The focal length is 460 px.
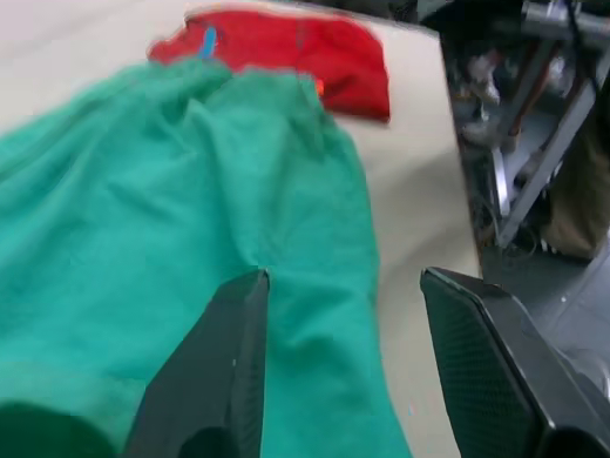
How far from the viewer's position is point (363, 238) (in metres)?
0.236

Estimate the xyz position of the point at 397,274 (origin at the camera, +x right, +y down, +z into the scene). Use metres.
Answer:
(0.049, 0.024, 0.246)

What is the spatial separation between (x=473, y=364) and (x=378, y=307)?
0.506 ft

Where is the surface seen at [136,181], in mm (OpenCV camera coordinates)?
(-81, -23, 219)

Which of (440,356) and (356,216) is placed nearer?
(440,356)

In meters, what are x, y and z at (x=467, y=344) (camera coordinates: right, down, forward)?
(0.027, 0.019, 0.076)

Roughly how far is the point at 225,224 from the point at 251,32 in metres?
0.323

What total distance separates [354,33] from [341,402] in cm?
44.4

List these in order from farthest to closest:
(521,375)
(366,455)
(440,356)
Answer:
(366,455)
(440,356)
(521,375)

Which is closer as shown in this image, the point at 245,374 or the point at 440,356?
the point at 245,374

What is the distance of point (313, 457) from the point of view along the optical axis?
0.469 feet

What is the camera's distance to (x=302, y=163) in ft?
0.885

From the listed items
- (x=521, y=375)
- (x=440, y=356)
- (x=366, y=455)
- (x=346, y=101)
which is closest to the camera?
(x=521, y=375)

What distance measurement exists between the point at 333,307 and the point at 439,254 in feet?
0.354

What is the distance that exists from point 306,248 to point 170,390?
15.5cm

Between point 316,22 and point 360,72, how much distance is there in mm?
135

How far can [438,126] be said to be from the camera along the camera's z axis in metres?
0.393

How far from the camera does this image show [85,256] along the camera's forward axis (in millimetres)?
186

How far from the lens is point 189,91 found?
0.940ft

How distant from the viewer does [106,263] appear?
0.607 ft

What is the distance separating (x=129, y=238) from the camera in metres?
0.198

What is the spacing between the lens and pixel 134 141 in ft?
0.799

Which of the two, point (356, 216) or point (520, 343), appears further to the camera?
point (356, 216)
